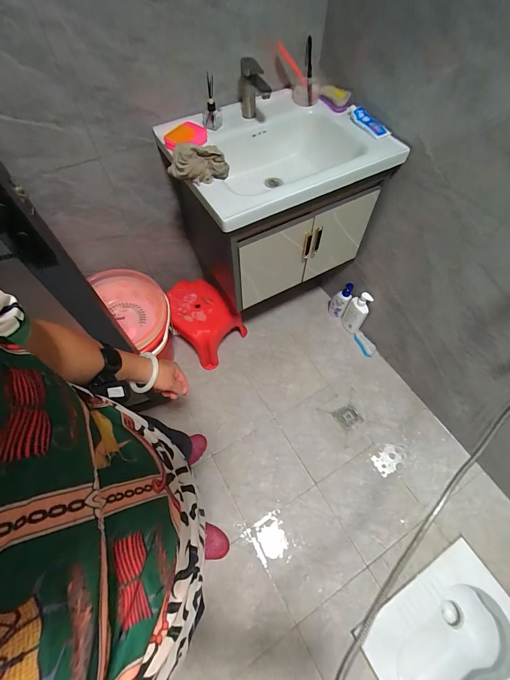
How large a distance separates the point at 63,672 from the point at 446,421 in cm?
149.2

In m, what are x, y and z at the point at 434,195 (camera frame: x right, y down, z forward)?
(0.534, -0.428, 0.894)

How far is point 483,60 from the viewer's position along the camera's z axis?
0.696 m

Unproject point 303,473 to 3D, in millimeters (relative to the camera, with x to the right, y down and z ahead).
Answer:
(197, 538, 1214)

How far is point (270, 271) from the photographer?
1049 millimetres

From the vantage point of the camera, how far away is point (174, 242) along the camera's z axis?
1.315 meters

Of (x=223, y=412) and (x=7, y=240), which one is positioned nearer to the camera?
(x=7, y=240)

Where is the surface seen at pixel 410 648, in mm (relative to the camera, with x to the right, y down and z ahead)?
(585, 1157, 1127)

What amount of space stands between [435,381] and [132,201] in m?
1.396

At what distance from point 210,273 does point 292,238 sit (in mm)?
602

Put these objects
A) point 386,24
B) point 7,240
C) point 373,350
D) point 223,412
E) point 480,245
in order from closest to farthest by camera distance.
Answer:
1. point 7,240
2. point 386,24
3. point 480,245
4. point 223,412
5. point 373,350

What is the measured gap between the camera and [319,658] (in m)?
0.945

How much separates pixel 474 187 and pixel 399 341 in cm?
71.1

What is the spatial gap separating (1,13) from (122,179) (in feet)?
1.434

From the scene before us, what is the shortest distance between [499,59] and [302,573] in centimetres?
154.7

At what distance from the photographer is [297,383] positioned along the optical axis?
1.404 metres

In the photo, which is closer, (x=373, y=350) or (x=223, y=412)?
(x=223, y=412)

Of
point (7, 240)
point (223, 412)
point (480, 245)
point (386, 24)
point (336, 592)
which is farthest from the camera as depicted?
point (223, 412)

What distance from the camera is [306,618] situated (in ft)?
3.235

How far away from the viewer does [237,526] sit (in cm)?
112.9

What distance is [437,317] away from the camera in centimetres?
112.9

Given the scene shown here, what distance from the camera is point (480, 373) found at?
1.029 metres

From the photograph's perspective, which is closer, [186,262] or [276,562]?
[276,562]
